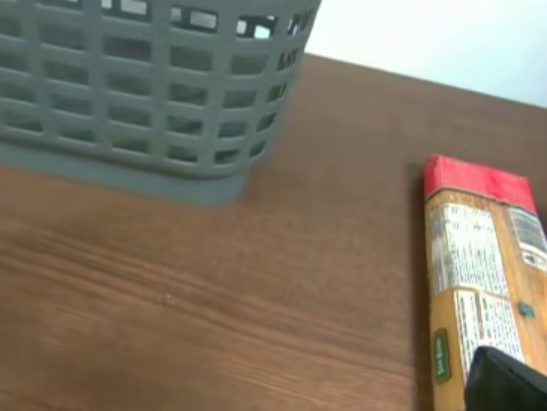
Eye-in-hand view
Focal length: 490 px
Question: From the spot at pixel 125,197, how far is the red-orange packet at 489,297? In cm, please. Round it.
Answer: ~25cm

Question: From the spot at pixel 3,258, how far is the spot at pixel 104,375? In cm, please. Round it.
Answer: ~10cm

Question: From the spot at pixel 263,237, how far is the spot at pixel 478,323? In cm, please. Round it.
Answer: ~14cm

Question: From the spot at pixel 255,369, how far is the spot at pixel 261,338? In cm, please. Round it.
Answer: ~2cm

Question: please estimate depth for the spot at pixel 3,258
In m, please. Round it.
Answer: ~0.29m

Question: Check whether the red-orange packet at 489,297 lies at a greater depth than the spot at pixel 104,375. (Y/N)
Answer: Y

